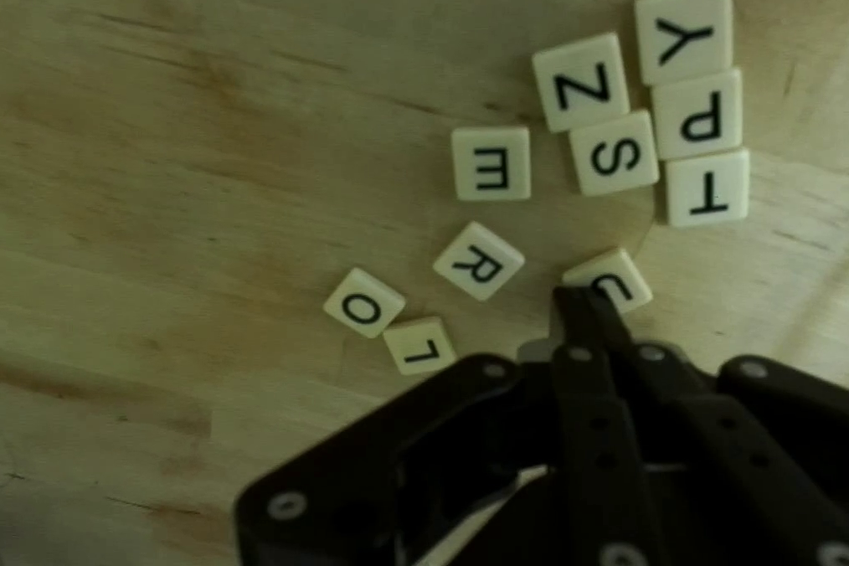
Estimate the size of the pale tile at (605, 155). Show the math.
True span ≈ 1.9 cm
Endpoints: (575, 162), (655, 145)
Span in the image = √((655 - 575)² + (162 - 145)²) = 82 px
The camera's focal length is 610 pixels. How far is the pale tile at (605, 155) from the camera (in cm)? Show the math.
Depth = focal length × true span / span in the image = 610 × 1.9 / 82 = 14.1 cm
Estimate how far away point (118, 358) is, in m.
0.211
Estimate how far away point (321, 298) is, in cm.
18.6
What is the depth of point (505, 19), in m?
0.136
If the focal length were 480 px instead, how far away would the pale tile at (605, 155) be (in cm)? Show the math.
Depth = focal length × true span / span in the image = 480 × 1.9 / 82 = 11.1 cm
